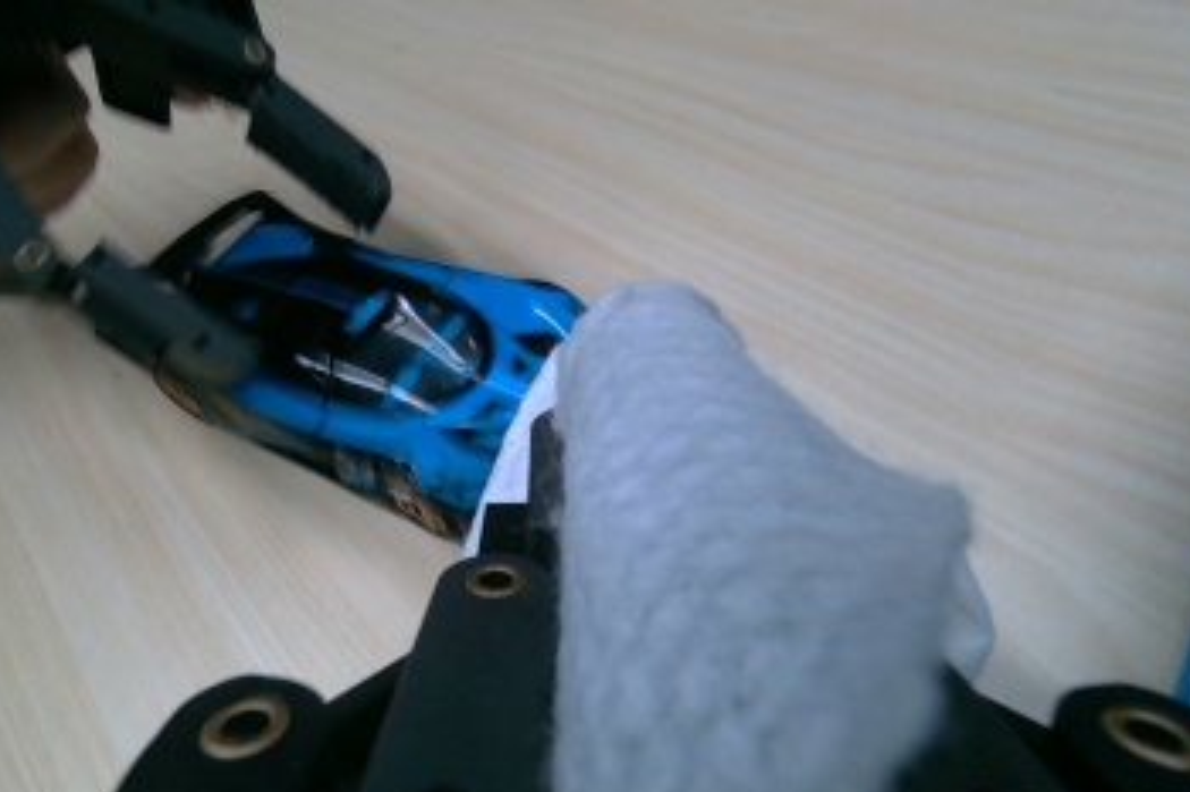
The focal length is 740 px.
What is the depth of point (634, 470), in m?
0.082
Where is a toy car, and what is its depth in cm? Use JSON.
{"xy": [406, 345], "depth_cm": 18.7}
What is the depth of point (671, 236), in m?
0.228
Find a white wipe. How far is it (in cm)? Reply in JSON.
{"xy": [763, 569], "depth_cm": 6.8}
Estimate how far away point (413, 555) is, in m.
0.177
